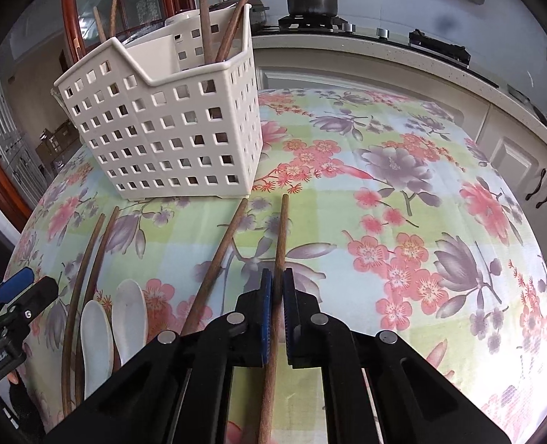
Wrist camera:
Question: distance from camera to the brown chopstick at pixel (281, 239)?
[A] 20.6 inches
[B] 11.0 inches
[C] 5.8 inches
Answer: C

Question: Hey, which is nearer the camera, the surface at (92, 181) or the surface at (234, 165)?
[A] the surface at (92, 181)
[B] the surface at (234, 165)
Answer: B

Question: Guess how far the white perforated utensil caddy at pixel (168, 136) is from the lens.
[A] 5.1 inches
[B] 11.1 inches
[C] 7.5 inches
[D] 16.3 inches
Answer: A

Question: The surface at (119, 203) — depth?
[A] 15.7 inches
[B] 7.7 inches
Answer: B

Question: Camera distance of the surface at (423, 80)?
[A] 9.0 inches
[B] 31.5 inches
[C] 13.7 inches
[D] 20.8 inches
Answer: C

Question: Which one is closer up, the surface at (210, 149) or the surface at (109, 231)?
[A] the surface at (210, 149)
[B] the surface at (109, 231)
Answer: A

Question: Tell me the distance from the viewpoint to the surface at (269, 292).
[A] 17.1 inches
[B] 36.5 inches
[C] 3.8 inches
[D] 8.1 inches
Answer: C

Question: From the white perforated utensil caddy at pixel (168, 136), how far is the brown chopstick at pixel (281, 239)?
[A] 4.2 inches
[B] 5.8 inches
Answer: A

